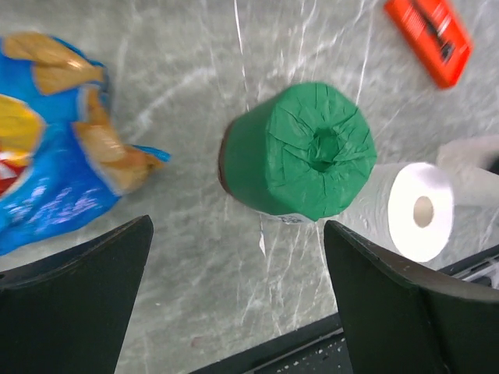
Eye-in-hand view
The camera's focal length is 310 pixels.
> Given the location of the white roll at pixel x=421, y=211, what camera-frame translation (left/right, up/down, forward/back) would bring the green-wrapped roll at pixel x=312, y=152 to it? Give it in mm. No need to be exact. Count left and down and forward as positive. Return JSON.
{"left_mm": -135, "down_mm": 55, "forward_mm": 75}
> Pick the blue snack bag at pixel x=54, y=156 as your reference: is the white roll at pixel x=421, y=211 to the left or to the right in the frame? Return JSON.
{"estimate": "right"}
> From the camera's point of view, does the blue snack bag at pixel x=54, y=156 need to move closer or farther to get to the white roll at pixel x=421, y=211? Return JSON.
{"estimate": "farther"}
